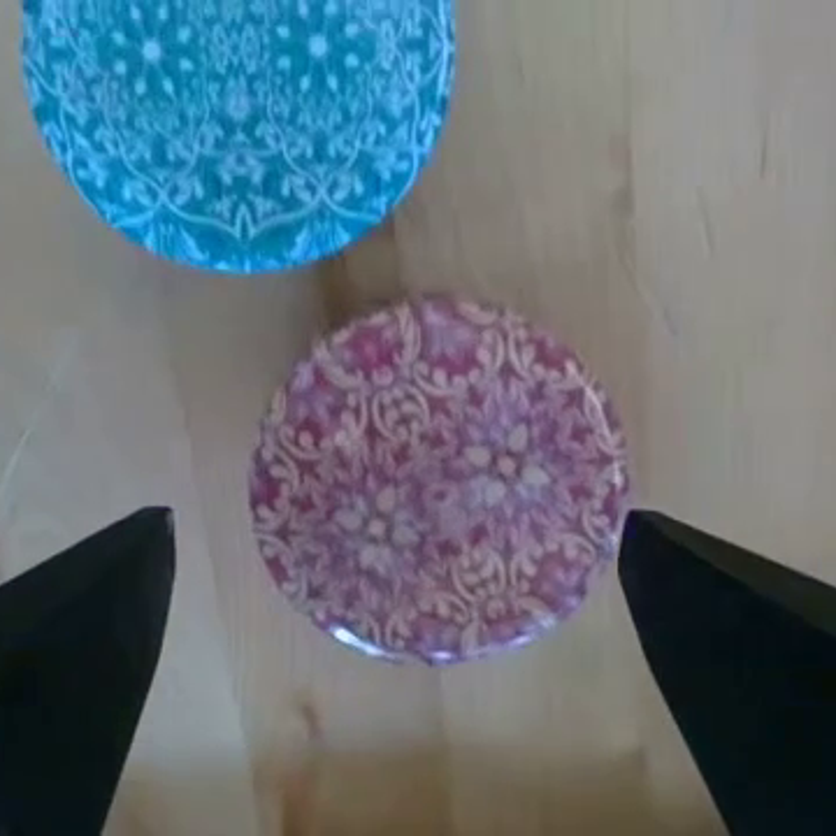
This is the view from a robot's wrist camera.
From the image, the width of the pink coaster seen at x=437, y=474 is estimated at 2.2 in.
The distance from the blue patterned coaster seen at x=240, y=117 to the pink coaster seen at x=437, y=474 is 2.3 in.
